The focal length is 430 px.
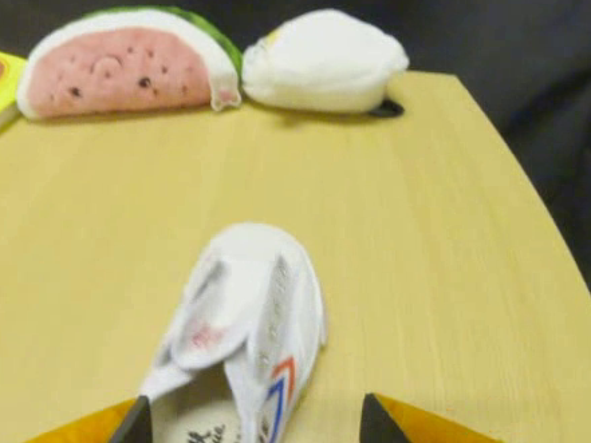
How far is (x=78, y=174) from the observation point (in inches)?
16.06

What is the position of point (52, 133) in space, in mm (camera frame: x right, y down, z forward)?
(-314, -132, 488)

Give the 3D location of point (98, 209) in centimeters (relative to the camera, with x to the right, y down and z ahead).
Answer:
(-17.6, -1.2, 36.0)

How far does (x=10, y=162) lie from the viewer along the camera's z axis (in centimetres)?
43.4

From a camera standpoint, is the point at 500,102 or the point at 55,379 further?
the point at 500,102

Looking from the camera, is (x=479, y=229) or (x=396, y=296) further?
(x=479, y=229)

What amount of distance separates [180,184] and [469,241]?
0.861 feet

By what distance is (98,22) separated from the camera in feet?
1.41

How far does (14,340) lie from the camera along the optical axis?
0.23 meters

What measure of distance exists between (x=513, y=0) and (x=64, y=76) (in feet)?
2.50

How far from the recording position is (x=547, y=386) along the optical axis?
0.21 m

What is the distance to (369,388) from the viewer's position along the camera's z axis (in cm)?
22.2

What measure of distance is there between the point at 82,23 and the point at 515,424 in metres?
0.61

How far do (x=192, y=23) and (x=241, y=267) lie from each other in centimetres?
39.4

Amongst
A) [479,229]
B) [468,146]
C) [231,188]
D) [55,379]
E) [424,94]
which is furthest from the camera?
[424,94]

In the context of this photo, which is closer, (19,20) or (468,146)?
(468,146)

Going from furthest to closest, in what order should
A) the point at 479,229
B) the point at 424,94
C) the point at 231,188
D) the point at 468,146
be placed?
the point at 424,94, the point at 468,146, the point at 231,188, the point at 479,229

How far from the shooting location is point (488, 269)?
30.3 centimetres

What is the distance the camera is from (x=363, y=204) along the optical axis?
1.196ft

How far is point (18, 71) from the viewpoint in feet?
1.72

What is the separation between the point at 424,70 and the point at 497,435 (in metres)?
0.72

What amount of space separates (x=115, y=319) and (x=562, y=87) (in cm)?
92.1

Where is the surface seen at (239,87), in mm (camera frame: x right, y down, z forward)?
(-67, -187, 501)
